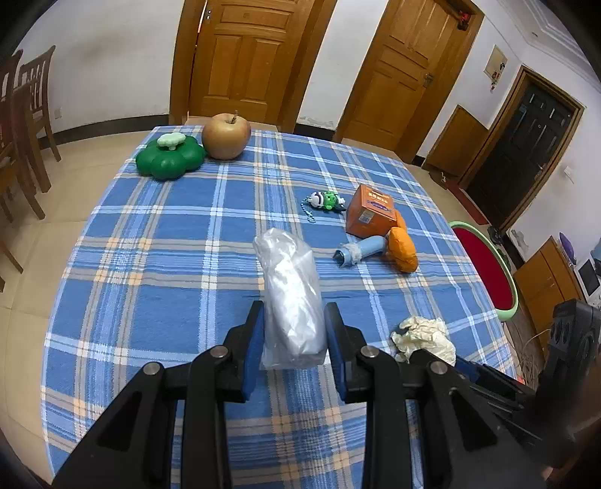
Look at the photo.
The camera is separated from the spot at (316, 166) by 34.9 centimetres.
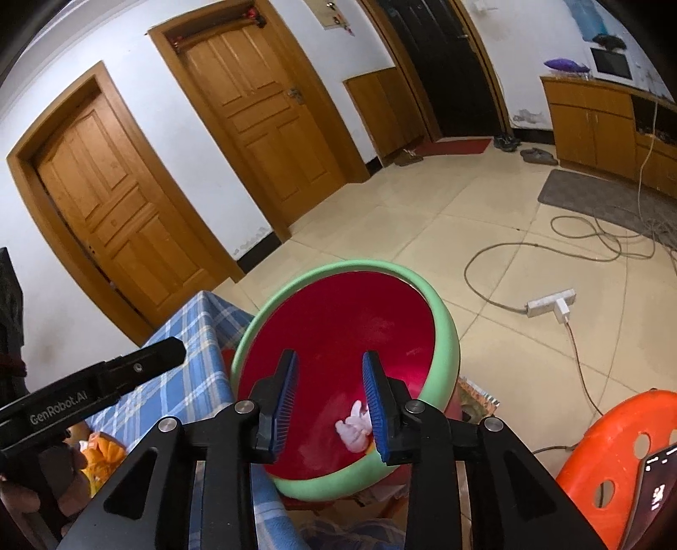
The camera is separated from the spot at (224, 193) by 155.5 centimetres.
